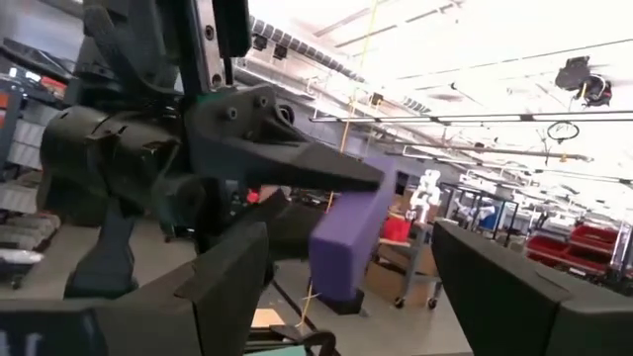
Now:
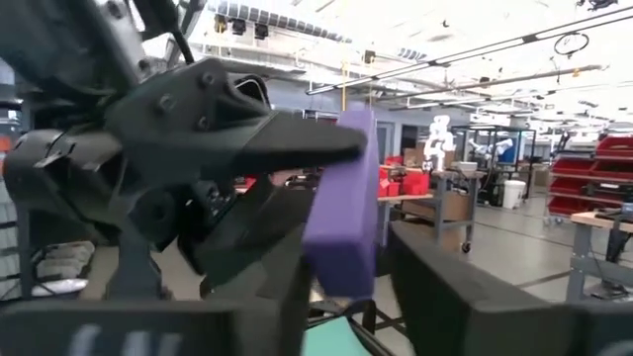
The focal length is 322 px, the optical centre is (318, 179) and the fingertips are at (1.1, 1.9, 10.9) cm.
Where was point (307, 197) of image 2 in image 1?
[315, 216]
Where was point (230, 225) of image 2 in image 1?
[244, 227]
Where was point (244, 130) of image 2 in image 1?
[287, 149]
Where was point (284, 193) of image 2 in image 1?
[297, 210]
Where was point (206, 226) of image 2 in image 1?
[222, 223]
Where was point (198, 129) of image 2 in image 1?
[246, 139]
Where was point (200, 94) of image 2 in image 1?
[252, 111]
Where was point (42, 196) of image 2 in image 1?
[75, 165]
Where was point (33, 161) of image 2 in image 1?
[81, 133]
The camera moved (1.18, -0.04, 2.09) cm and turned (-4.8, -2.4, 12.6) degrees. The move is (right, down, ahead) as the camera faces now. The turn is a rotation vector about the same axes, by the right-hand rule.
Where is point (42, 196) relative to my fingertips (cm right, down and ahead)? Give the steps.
Match in image 1: (75, 165)
Lens distortion: small
Corrected for the turn = (75, 165) rotated by (4.8, 2.4, -12.6) degrees = (95, 189)
Shift in x = 95 - 42 = 53 px
Pixels from centre = 95 - 318 = -223 px
Depth = (focal length × move right - pixels from centre × move ahead) / shift = (322 × 1.18 - (-223) × 2.09) / 53 = (379.96 - (-466.07)) / 53 = 846.03 / 53 = 16.0 cm
Right of the camera ≈ -14.0 cm
Down from the camera ≈ 0.8 cm
Offset = (right, down, depth) - fingertips = (-14.0, 0.8, 16.0) - (1.1, 1.9, 10.9) = (-15.1, -1.1, 5.1) cm
Between the fingers? no
